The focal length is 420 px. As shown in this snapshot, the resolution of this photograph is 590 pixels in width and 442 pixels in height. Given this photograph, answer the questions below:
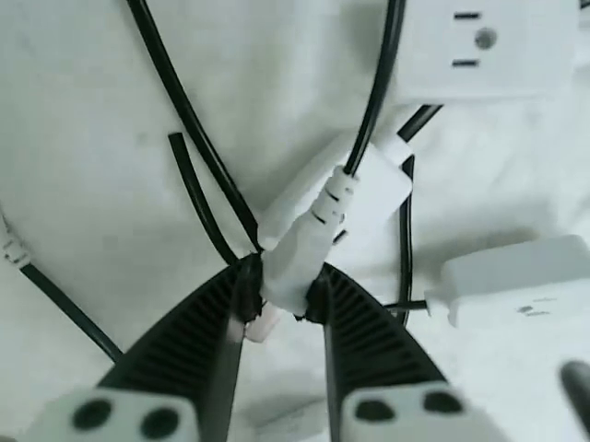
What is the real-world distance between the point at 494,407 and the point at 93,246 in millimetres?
197

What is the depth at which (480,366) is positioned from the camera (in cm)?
19.1

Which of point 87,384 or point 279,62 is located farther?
point 87,384

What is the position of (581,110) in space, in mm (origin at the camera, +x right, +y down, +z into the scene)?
(97, -35, 140)

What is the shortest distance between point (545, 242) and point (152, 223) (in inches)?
5.74

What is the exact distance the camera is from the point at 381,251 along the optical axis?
167 mm

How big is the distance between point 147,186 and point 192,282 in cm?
4.5

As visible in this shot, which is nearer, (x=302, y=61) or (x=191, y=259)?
(x=302, y=61)

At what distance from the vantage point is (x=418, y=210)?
0.518ft

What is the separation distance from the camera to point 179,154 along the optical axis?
0.482 ft

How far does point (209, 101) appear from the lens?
0.473 feet

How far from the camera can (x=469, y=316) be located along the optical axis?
15.2 cm

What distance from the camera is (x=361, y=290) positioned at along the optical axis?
0.379ft

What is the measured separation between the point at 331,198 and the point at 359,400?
0.054 metres

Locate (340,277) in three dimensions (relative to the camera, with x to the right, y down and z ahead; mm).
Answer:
(15, 18, 123)

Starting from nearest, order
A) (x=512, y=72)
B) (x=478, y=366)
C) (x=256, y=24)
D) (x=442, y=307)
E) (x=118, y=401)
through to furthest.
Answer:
(x=118, y=401) < (x=512, y=72) < (x=256, y=24) < (x=442, y=307) < (x=478, y=366)

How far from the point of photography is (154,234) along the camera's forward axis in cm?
16.9

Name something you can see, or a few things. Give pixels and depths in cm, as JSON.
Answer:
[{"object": "bench", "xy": [84, 110], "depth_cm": 14.9}, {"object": "white block", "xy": [378, 189], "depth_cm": 13.4}, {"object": "white plug", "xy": [295, 251], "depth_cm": 12.2}, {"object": "outlet socket", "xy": [489, 41], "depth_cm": 10.8}, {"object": "pale box", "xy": [516, 286], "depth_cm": 14.3}]
